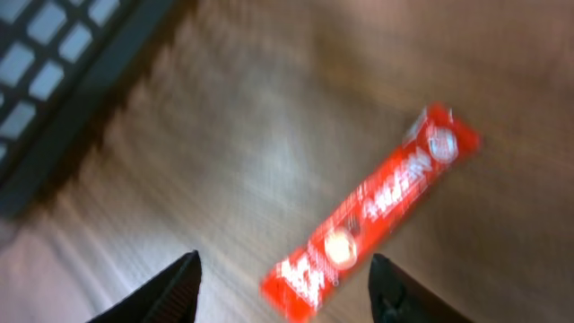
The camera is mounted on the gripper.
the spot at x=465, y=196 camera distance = 6.7 in.
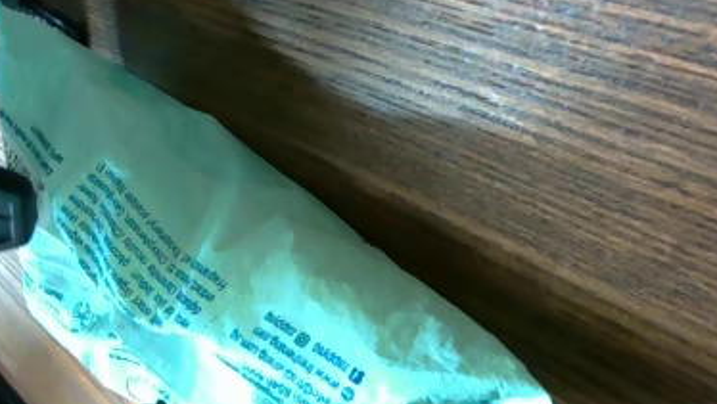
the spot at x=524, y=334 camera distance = 3.7 in.
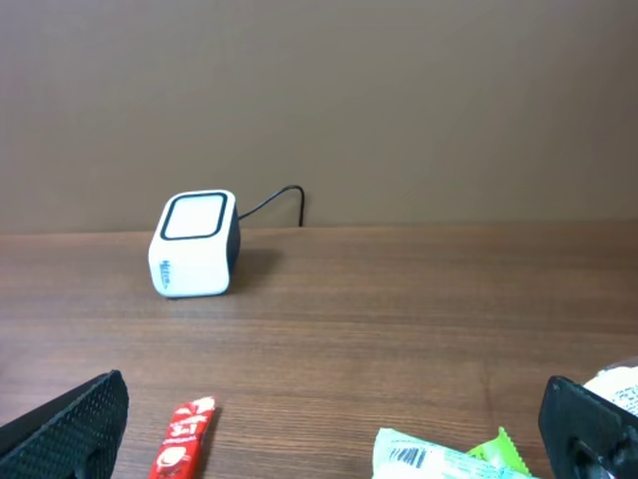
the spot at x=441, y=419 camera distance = 12.2 in.
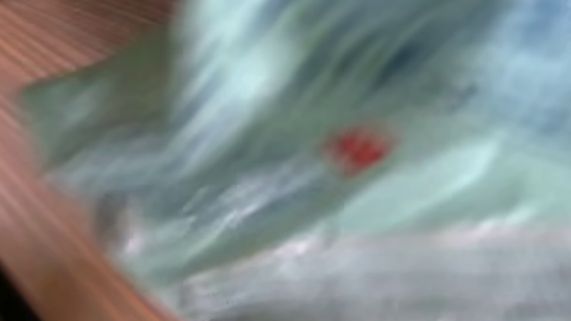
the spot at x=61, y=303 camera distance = 11.5 in.
